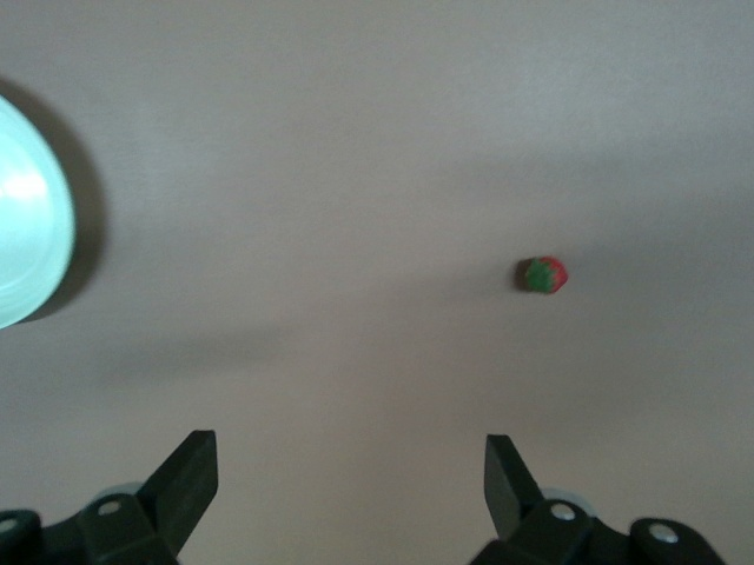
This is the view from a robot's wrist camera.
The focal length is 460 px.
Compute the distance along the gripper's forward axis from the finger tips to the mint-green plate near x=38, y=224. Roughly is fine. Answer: 20 centimetres or so.
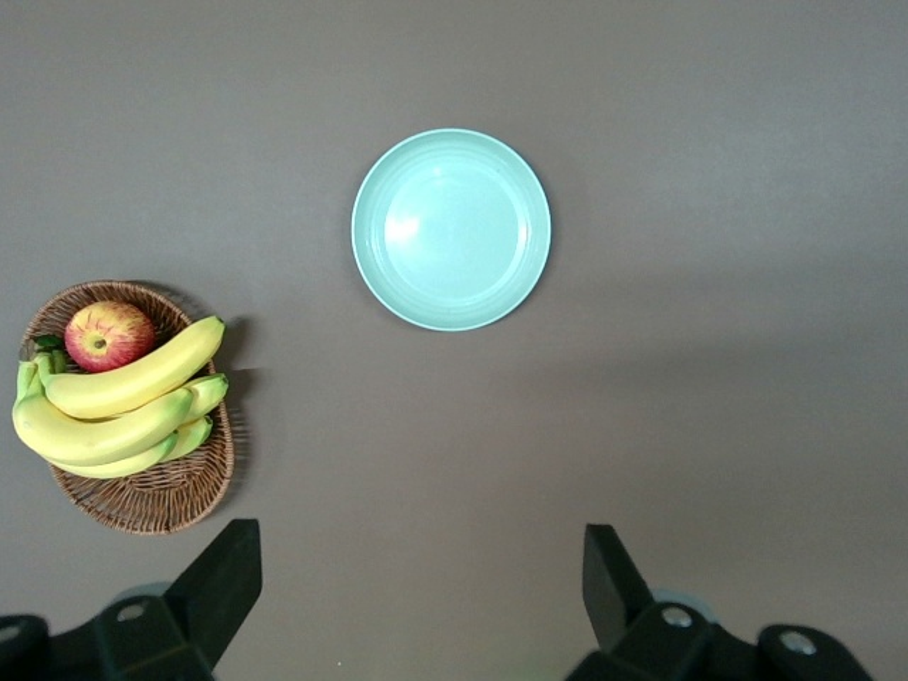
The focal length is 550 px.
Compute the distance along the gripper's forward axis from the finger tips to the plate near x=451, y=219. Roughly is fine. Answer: 42 centimetres or so.
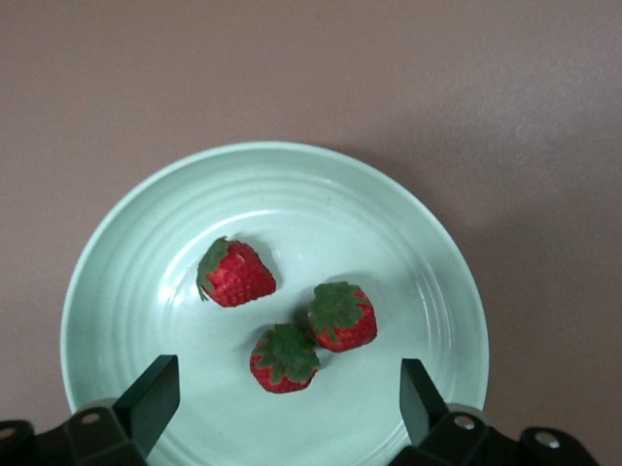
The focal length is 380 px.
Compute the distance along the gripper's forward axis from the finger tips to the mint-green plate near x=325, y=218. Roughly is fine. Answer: 3 centimetres or so.
